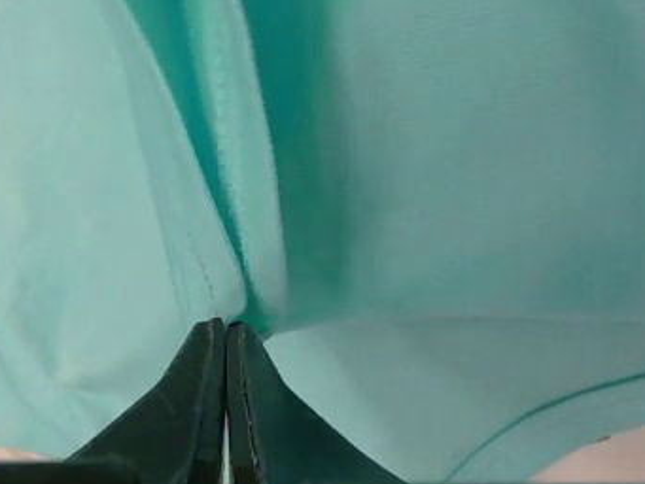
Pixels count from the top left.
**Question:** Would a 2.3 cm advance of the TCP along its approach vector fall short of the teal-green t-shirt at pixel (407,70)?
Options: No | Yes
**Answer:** Yes

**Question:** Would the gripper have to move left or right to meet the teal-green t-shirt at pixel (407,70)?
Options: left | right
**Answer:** right

